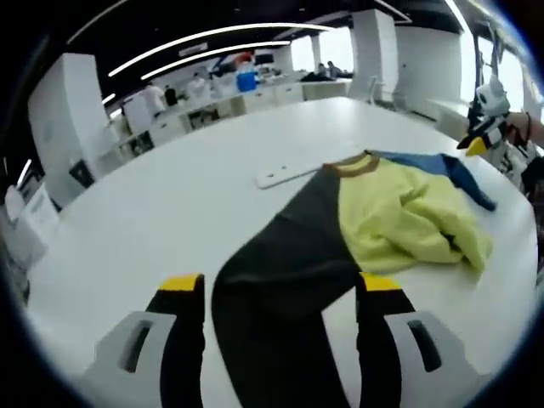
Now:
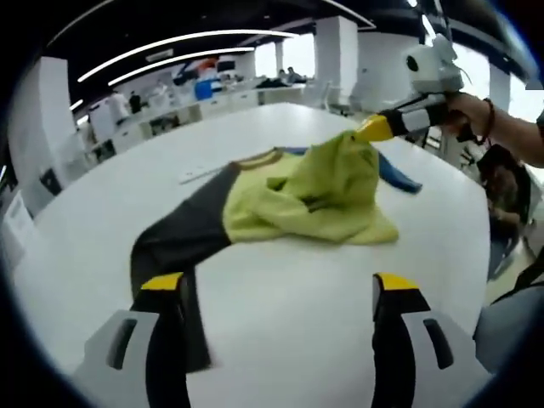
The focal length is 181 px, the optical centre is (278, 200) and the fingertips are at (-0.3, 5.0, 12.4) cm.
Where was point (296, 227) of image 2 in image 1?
[432, 255]
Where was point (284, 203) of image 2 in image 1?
[422, 229]
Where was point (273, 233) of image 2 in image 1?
[408, 263]
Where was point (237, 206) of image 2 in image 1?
[361, 229]
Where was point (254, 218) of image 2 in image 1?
[388, 246]
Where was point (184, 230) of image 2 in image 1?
[296, 262]
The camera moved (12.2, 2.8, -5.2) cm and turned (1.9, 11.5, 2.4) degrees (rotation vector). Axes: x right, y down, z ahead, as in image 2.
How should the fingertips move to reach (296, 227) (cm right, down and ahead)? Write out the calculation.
Same point in image 1: (432, 255)
Lens distortion: too large to triangulate
Depth ≈ 22.2 cm
Right of the camera = (x − centre x) × depth / focal length = (296 − 278) × 22.2 / 181 = 2.2 cm
Down from the camera = (y − centre y) × depth / focal length = (227 − 200) × 22.2 / 181 = 3.3 cm
Offset = (right, down, depth) − fingertips = (2.2, 3.3, 22.2) − (-0.3, 5.0, 12.4) = (2.5, -1.7, 9.8) cm
Between the fingers? no
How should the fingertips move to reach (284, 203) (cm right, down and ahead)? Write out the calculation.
Same point in image 1: (422, 229)
Lens distortion: too large to triangulate
Depth ≈ 23.5 cm
Right of the camera = (x − centre x) × depth / focal length = (284 − 278) × 23.5 / 181 = 0.8 cm
Down from the camera = (y − centre y) × depth / focal length = (203 − 200) × 23.5 / 181 = 0.4 cm
Offset = (right, down, depth) − fingertips = (0.8, 0.4, 23.5) − (-0.3, 5.0, 12.4) = (1.1, -4.6, 11.1) cm
Between the fingers? no
